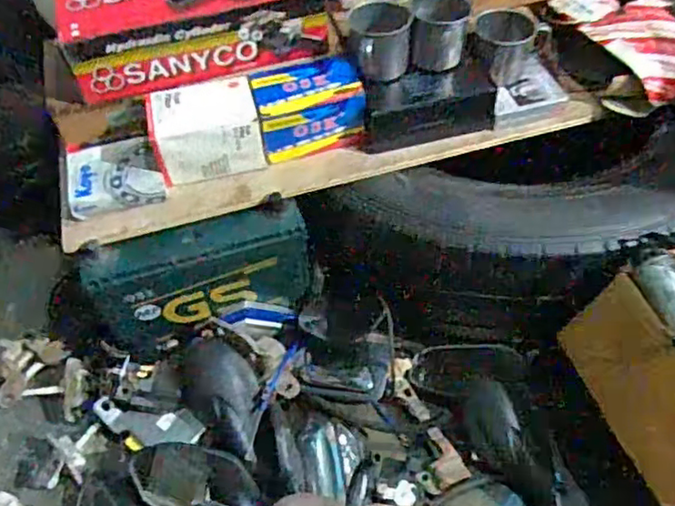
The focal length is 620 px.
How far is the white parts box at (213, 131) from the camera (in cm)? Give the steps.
Opposite edges: (151, 142), (259, 120)
Physical size ≈ 11.5 cm
Apparent size = √((259 − 151)² + (142 − 120)²) = 110 px
Depth = focal length × physical size ÷ apparent size = 620 × 11.5 ÷ 110 = 64.8 cm
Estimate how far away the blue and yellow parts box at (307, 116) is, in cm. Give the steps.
Opposite edges: (258, 118), (365, 92)
Physical size ≈ 11.8 cm
Apparent size = √((365 − 258)² + (118 − 92)²) = 110 px
Depth = focal length × physical size ÷ apparent size = 620 × 11.8 ÷ 110 = 66.5 cm
